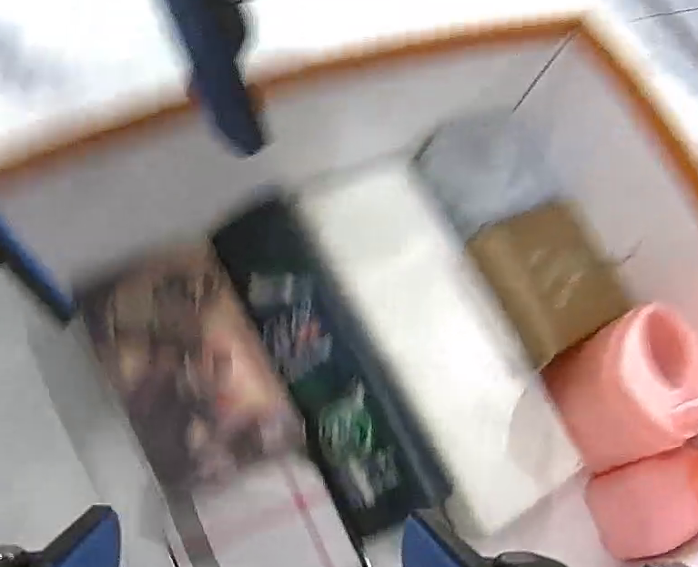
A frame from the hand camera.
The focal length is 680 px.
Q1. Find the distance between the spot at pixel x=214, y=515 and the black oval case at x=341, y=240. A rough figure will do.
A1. The camera can't see the black oval case from here.

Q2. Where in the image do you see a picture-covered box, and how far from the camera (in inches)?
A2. x=185, y=359, 10 inches

